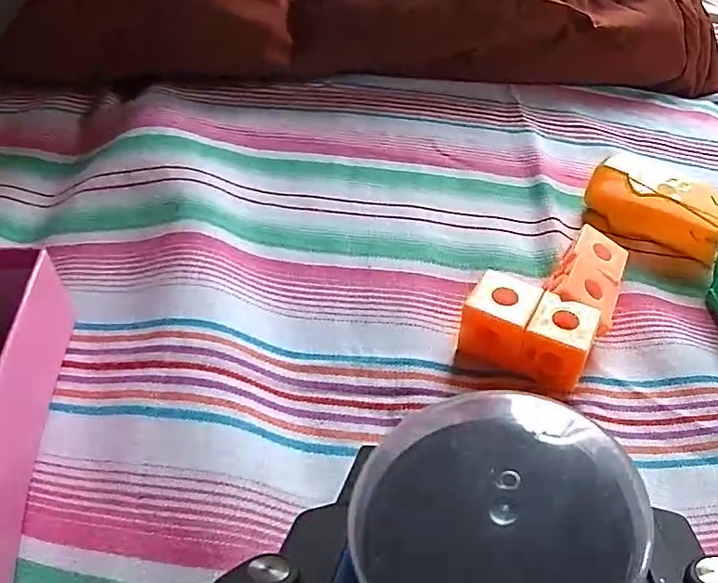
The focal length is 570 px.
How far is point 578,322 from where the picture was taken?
0.521ft

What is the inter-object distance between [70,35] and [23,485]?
0.246 metres

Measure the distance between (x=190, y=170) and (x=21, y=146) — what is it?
0.121 m

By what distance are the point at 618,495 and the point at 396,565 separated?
36 millimetres

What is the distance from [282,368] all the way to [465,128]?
16.3cm

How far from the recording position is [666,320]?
18.6 centimetres

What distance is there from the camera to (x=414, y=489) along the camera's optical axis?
83 millimetres

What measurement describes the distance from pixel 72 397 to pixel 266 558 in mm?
100

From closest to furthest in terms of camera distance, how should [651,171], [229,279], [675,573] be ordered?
[675,573]
[229,279]
[651,171]

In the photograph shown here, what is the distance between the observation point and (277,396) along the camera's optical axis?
0.158 m

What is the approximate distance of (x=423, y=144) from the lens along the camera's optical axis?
0.259 m

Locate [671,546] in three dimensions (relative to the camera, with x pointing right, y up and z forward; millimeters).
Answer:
(50, -43, 77)

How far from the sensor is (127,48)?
273 mm

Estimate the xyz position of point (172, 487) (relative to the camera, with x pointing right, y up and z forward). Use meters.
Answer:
(-0.049, -0.048, 0.133)

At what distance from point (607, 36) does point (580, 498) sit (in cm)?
31.0

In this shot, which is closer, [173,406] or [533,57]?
[173,406]

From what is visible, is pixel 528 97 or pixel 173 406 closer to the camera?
pixel 173 406

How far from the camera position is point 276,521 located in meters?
0.130

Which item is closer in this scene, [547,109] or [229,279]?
[229,279]

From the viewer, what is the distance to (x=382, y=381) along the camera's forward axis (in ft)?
0.538

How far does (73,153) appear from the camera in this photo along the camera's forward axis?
0.257m

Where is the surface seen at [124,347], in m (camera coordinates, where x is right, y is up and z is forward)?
(-0.072, -0.016, 0.164)

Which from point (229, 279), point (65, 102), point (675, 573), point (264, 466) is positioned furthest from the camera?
point (65, 102)
